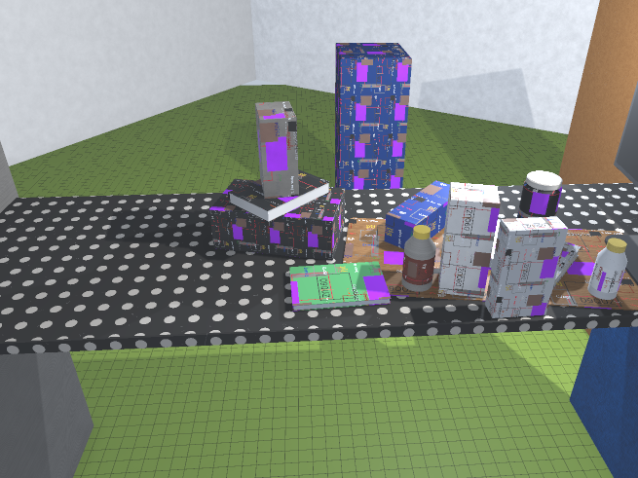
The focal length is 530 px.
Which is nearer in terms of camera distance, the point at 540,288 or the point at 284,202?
the point at 540,288

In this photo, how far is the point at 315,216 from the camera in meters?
1.026

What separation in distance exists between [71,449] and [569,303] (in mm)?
1442

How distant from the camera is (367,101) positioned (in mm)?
2373

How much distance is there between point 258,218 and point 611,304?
2.206 feet

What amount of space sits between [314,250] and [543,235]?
437 mm

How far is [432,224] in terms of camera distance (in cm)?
110.6

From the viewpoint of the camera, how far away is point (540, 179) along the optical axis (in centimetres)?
108.3

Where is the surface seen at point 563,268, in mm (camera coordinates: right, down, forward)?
(466, 56, 986)

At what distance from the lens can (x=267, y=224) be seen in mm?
1046

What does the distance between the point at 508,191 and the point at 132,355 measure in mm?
1494

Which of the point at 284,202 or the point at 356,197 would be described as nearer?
the point at 284,202

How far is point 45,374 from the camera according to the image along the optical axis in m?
1.448

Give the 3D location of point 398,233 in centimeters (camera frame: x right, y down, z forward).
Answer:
(16.5, -1.2, 107.9)

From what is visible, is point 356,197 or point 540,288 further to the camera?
point 356,197

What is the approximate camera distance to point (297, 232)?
3.416ft

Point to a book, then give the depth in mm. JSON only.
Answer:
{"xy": [338, 285], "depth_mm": 965}

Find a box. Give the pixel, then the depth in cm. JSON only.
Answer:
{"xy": [469, 239], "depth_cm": 89.0}

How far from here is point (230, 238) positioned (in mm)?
1082
